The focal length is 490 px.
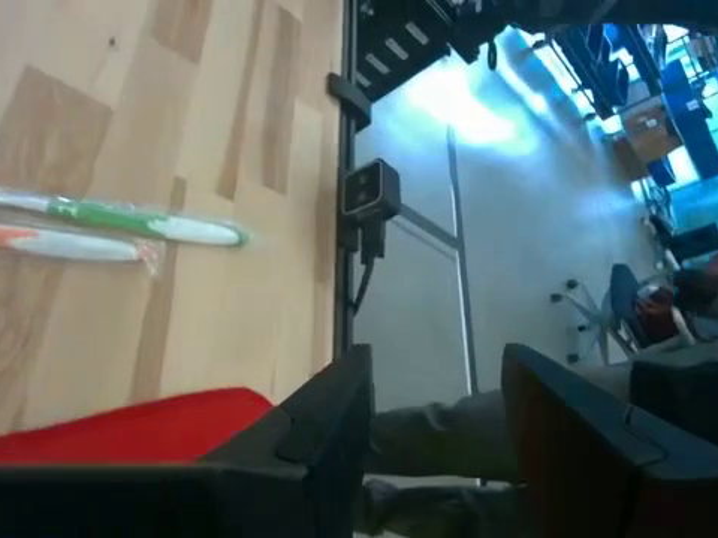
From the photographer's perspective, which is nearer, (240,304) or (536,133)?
(240,304)

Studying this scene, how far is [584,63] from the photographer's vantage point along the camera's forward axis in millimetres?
4241

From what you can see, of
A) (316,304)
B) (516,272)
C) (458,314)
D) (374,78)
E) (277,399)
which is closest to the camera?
(277,399)

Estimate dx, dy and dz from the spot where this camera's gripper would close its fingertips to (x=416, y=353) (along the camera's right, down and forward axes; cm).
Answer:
(19.8, 29.4, 167.8)

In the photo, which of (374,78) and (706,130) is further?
(706,130)

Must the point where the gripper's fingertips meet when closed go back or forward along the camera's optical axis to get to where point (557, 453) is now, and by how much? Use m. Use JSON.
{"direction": "back", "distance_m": 0.033}

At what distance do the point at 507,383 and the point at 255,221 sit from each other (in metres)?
0.292

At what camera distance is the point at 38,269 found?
0.256 meters

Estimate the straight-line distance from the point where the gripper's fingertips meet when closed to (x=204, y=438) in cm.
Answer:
22.0

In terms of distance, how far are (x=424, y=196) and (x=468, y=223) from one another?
1.163 ft

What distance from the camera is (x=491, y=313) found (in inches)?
90.47

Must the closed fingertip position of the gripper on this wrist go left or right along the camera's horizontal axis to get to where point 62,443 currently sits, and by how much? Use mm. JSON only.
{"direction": "left", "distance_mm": 158}

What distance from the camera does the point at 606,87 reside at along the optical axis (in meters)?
4.376

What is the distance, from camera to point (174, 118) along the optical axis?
344 millimetres

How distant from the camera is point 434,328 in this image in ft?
6.319

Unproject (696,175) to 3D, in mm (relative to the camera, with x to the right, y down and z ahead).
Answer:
(3580, -995, 4816)

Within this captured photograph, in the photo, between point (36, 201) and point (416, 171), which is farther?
point (416, 171)

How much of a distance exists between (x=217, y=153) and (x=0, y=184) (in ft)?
0.448

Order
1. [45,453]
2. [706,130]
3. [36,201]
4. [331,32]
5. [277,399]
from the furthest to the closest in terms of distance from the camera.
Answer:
[706,130], [331,32], [277,399], [36,201], [45,453]

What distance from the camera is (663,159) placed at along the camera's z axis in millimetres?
4916

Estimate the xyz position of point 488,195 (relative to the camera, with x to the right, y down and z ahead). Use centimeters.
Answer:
(74.9, -42.6, 273.9)

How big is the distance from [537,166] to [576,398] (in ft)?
12.240

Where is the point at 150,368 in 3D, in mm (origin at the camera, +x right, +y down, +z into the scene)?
(-115, 55, 278)

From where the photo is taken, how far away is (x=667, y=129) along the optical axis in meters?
4.671

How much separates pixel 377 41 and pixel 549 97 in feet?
13.432

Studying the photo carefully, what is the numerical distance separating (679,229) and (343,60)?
18.143 feet

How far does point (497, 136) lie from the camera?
3130 millimetres
